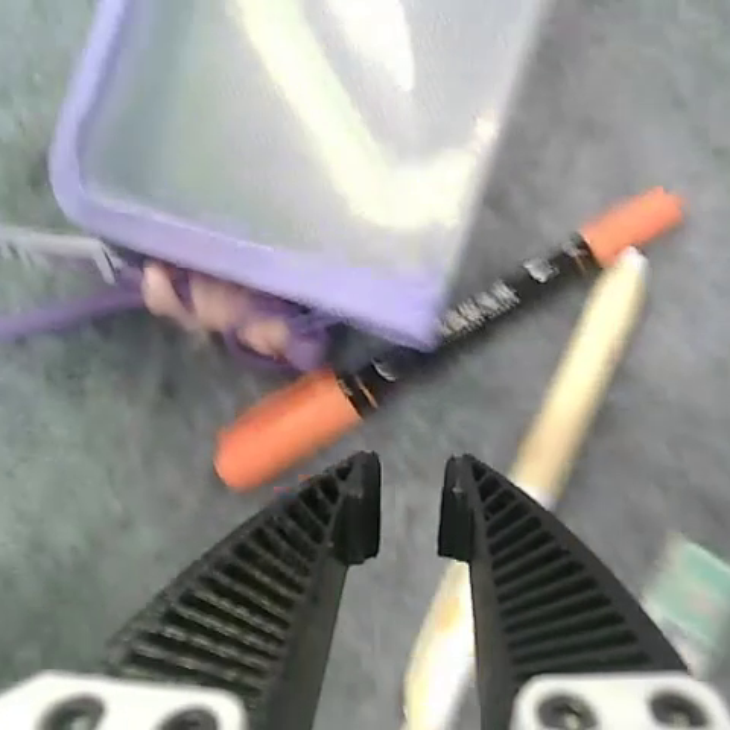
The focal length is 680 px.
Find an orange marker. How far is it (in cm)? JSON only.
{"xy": [300, 418], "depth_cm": 18.2}
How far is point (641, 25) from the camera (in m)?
0.197
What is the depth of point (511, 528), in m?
0.109
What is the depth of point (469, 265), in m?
0.193
